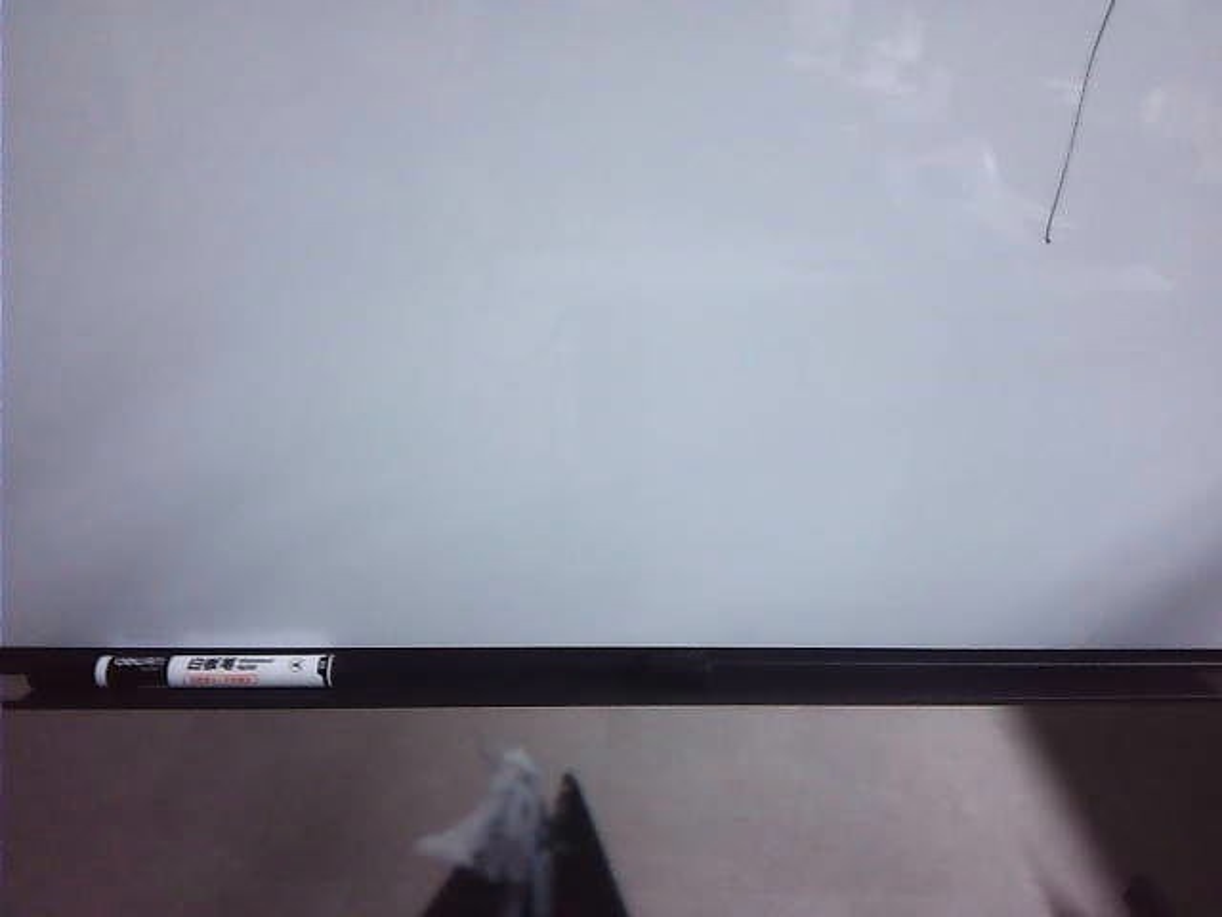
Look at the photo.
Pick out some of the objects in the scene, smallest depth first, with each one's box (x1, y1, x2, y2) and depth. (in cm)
1. whiteboard: [2, 0, 1222, 648], 37.0 cm
2. whiteboard marker: [94, 653, 334, 688], 42.1 cm

